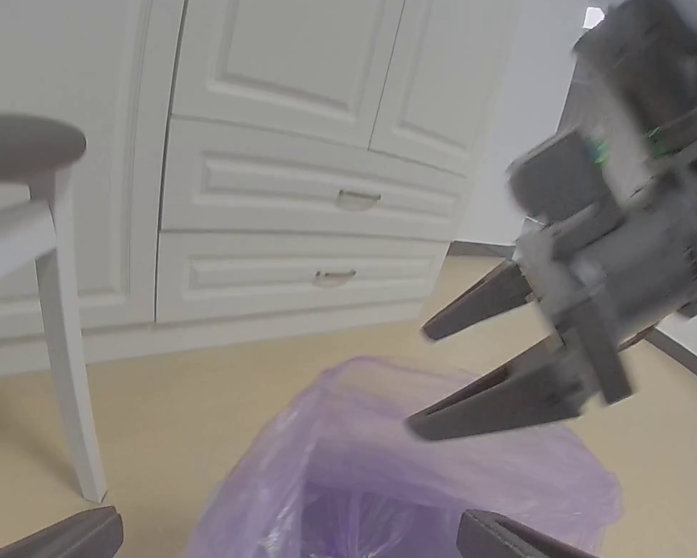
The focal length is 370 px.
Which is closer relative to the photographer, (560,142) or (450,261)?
(560,142)

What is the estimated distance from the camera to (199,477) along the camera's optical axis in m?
0.44

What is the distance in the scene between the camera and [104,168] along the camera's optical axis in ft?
1.53

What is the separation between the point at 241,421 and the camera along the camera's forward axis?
1.867 ft

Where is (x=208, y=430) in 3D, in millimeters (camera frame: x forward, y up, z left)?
(529, -238, 220)

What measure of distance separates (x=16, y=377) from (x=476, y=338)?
1.21 meters

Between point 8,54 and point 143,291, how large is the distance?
16.61 inches

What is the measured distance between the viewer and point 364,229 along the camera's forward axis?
0.84 metres

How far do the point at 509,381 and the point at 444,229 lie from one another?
925 mm

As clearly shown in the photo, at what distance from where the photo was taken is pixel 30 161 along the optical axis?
16.4 centimetres

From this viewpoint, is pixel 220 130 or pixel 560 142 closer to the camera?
pixel 560 142

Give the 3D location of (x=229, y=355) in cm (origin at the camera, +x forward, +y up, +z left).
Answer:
(73.1, -15.6, 24.4)

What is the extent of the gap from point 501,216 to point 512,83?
0.80 metres

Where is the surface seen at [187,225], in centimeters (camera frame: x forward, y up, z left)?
(58.5, 9.5, 26.4)

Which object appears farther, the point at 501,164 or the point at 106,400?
the point at 501,164

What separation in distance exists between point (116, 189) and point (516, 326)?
53.69 inches

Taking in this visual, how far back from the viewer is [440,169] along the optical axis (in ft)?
3.00

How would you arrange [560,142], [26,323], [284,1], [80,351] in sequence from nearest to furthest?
[560,142]
[80,351]
[26,323]
[284,1]

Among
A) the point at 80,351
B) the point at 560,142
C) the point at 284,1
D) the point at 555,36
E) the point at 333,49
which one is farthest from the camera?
the point at 555,36

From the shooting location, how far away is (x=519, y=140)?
2101 millimetres

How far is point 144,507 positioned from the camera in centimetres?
37.0

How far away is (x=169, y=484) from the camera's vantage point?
1.364ft

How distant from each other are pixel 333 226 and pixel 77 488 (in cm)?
65.3
